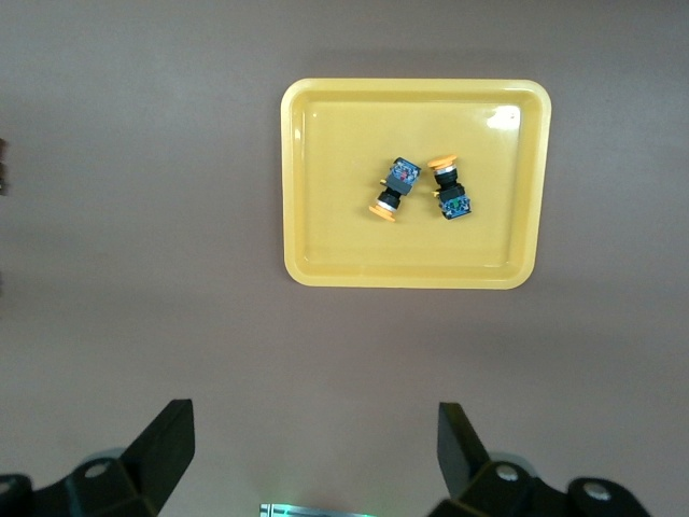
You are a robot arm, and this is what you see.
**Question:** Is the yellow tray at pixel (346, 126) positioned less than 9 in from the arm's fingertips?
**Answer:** No.

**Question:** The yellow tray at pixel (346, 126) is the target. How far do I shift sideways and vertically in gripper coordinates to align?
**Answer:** Right by 0.5 in and up by 7.5 in.

